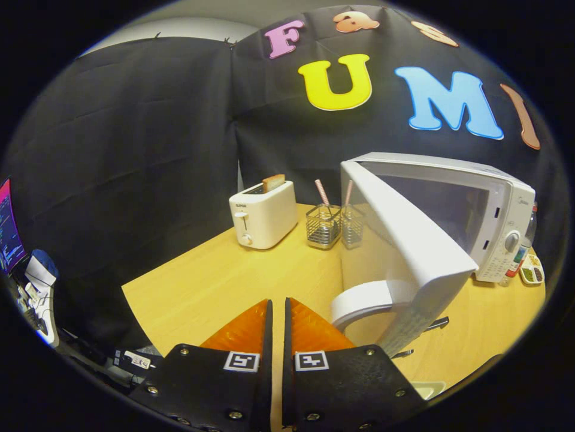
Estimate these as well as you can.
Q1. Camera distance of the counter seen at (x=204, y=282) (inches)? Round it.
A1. Close to 16 inches.

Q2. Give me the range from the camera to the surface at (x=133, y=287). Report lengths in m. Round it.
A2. The depth is 0.39 meters.

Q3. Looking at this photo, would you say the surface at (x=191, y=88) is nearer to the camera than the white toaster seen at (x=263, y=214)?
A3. no

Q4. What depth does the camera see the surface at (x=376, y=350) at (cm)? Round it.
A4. The surface at (x=376, y=350) sits about 6 centimeters away.

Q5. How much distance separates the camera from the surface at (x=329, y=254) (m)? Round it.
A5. Depth: 0.47 meters.

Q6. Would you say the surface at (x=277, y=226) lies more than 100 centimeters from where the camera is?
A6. no

